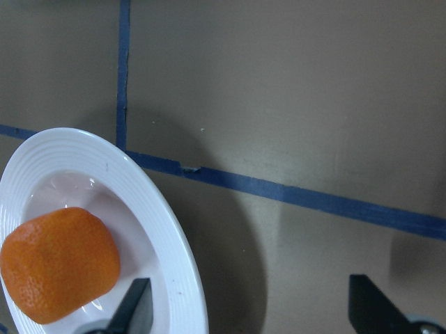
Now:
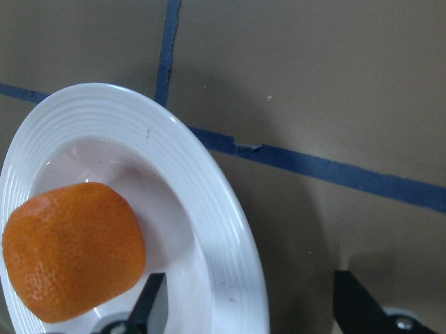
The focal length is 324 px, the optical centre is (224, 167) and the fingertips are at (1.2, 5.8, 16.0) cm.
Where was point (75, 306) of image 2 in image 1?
[60, 309]
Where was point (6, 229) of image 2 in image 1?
[2, 252]
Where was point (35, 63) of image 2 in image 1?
[16, 104]
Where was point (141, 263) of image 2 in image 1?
[116, 270]
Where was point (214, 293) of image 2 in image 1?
[168, 289]
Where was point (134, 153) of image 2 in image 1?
[100, 182]
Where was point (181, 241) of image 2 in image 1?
[148, 249]
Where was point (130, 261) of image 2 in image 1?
[104, 270]
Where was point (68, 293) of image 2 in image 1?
[54, 299]
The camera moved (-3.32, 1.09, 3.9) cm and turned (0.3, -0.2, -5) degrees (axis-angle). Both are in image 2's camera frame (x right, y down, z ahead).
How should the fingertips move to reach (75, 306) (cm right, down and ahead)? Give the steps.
Same point in image 1: (60, 309)
Lens distortion: small
Corrected for the turn = (60, 309) rotated by (-0.3, 0.2, 5) degrees = (49, 296)
Parallax in x = 49 − 75 = -26 px
Pixels from centre = 49 − 224 = -175 px
Depth = (focal length × move right − pixels from centre × move ahead) ÷ parallax = (324 × (-3.32) − (-175) × 3.9) ÷ (-26) = (-1075.68 − (-682.5)) ÷ (-26) = -393.18 ÷ (-26) = 15.1 cm
Right of the camera = (x − centre x) × depth ÷ focal length = (75 − 224) × 15.1 ÷ 324 = -6.9 cm
Down from the camera = (y − centre y) × depth ÷ focal length = (306 − 167) × 15.1 ÷ 324 = 6.5 cm
Offset = (right, down, depth) − fingertips = (-6.9, 6.5, 15.1) − (1.2, 5.8, 16.0) = (-8.1, 0.7, -0.9) cm
Would closing now pinch that exact spot? no
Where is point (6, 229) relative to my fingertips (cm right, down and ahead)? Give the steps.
Same point in image 1: (2, 252)
Lens distortion: small, but the shift is too small to rely on once the turn is undone
Depth by eye ≈ 16.6 cm
Right of the camera = (x − centre x) × depth ÷ focal length = (6 − 224) × 16.6 ÷ 324 = -11.2 cm
Down from the camera = (y − centre y) × depth ÷ focal length = (229 − 167) × 16.6 ÷ 324 = 3.2 cm
Offset = (right, down, depth) − fingertips = (-11.2, 3.2, 16.6) − (1.2, 5.8, 16.0) = (-12.4, -2.6, 0.6) cm
Would closing now pinch that exact spot? no
